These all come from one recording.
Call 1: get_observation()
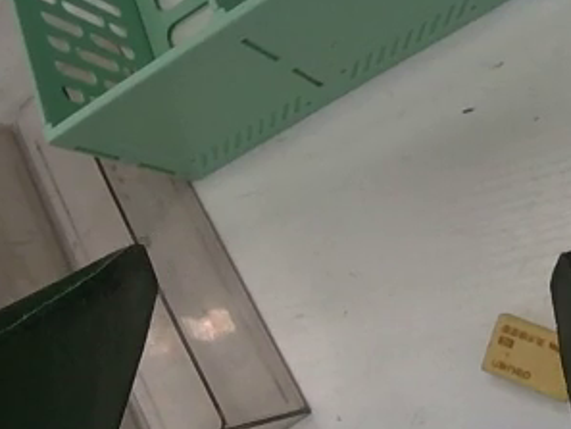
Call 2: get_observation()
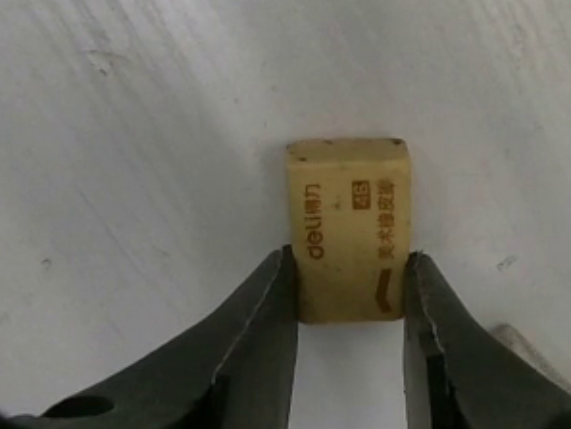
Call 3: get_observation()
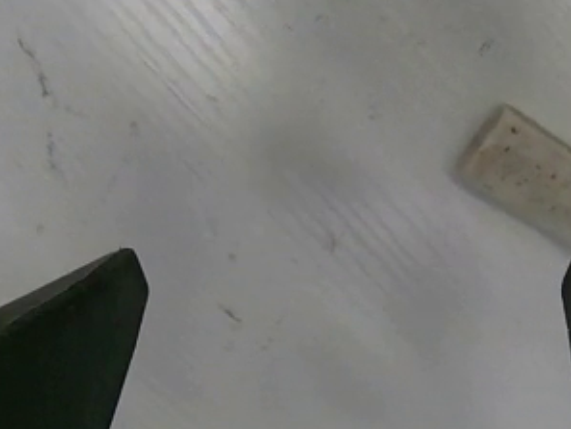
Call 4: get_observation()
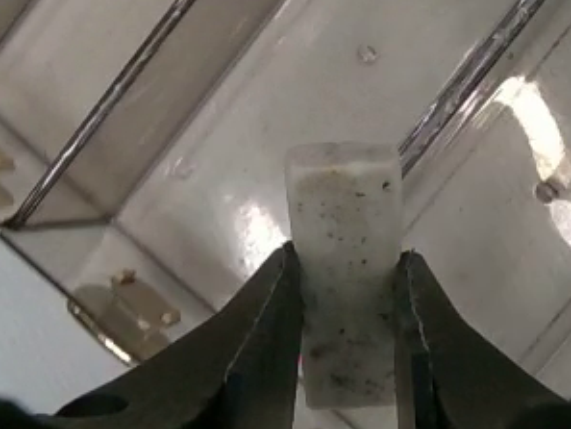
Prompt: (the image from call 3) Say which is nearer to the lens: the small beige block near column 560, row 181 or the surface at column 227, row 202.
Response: small beige block near column 560, row 181

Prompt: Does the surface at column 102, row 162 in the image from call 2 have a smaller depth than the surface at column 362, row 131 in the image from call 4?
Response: yes

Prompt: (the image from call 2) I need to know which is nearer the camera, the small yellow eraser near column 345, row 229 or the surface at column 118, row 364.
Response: small yellow eraser near column 345, row 229

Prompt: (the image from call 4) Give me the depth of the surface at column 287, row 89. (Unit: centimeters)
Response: 28

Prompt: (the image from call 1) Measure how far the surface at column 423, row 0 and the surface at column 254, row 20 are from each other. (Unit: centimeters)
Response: 7

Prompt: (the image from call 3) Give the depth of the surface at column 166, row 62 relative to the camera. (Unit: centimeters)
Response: 19

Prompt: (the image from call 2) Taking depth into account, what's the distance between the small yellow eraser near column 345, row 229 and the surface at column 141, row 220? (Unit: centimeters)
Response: 4

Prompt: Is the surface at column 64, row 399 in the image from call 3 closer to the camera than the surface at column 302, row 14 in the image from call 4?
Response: yes

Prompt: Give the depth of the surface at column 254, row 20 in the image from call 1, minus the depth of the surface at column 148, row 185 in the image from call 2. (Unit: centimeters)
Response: 11

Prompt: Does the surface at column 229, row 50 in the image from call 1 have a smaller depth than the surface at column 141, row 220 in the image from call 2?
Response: no

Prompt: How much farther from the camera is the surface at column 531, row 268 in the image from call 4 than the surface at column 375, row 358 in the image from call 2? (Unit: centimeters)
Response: 9

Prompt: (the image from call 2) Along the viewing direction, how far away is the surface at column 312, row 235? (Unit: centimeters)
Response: 14

